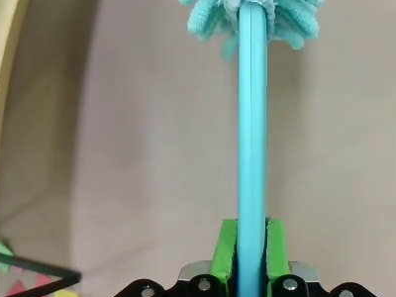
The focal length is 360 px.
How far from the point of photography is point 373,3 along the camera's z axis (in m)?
0.361

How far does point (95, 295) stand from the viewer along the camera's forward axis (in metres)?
0.380

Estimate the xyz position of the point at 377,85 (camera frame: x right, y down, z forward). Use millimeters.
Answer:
(192, -68, 348)

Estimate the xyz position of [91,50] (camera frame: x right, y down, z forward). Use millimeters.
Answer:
(-134, -120, 423)

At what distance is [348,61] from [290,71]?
66 millimetres

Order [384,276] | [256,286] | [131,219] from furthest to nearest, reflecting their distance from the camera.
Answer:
[131,219] > [384,276] > [256,286]

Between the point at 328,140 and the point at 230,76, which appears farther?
the point at 230,76

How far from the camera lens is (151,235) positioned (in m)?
0.376

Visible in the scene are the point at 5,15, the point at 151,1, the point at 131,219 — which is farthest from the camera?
the point at 151,1

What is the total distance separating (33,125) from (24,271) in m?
0.185

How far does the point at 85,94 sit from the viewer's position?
416 millimetres

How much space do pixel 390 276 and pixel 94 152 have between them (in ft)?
1.153

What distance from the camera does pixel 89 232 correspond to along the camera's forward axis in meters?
0.391

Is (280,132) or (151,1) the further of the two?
(151,1)

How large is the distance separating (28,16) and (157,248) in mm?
364

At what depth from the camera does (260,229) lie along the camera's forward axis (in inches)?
4.76

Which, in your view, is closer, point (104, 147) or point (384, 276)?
point (384, 276)

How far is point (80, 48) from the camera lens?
42.7 centimetres

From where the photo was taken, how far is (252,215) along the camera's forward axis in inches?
4.72

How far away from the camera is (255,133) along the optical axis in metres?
0.118

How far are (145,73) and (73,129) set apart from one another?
10.8 centimetres

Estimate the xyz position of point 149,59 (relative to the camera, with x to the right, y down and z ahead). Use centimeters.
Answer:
(-5.7, -10.1, 40.4)

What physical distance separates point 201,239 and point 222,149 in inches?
3.75
